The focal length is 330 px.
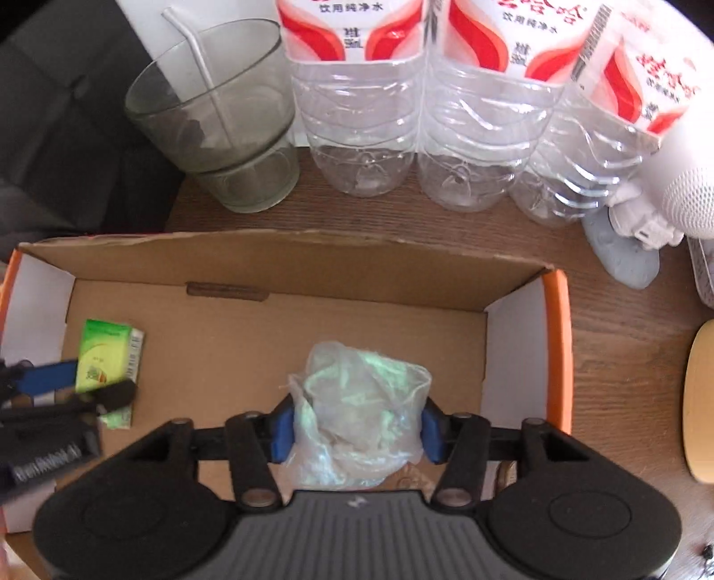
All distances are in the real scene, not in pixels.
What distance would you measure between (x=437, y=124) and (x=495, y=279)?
7.7cm

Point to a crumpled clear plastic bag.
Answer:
(361, 410)

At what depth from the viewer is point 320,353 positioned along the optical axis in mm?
121

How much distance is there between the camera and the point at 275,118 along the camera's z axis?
141mm

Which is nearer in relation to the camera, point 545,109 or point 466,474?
point 466,474

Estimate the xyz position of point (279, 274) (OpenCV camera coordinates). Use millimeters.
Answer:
(-39, -23, 160)

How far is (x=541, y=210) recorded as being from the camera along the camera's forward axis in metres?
0.18

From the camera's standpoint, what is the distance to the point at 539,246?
0.629 feet

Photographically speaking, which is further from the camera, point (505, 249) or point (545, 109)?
point (505, 249)

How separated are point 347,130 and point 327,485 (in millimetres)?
158

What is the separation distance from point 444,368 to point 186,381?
15.3cm

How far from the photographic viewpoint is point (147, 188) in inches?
7.07

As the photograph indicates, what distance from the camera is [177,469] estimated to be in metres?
0.06

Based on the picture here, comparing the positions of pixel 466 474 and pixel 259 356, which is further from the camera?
pixel 259 356

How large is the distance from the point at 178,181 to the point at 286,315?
14.5 cm

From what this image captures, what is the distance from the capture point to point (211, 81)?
0.13 meters

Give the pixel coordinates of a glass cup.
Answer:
(222, 125)

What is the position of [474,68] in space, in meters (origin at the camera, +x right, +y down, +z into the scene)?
(0.045, -0.098, 0.094)

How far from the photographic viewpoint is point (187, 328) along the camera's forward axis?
7.43 inches
